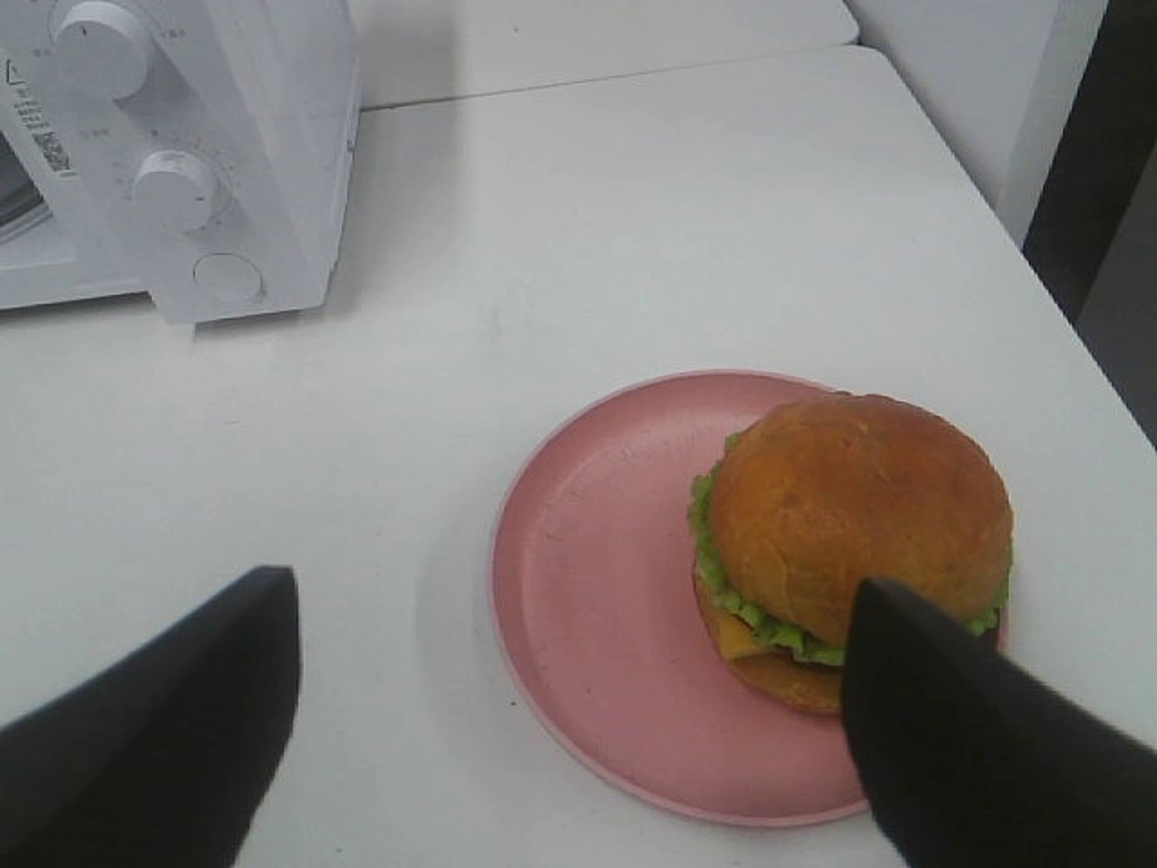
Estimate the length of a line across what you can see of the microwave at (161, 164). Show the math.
Actual size ≈ 20.3 cm
Opposite edges: (18, 164), (351, 164)
Apparent size = 351 − 18 = 333 px
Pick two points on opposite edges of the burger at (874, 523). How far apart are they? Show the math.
Actual size ≈ 11.7 cm
Opposite edges: (702, 615), (989, 463)
Apparent size = √((989 − 702)² + (615 − 463)²) = 325 px
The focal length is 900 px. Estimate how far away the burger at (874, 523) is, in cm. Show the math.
Depth = focal length × actual size ÷ apparent size = 900 × 11.7 ÷ 325 = 32.4 cm
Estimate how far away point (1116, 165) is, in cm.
55.3
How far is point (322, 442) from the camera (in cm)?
47.4
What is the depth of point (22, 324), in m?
0.562
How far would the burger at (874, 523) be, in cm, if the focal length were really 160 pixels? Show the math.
Depth = focal length × actual size ÷ apparent size = 160 × 11.7 ÷ 325 = 5.8 cm
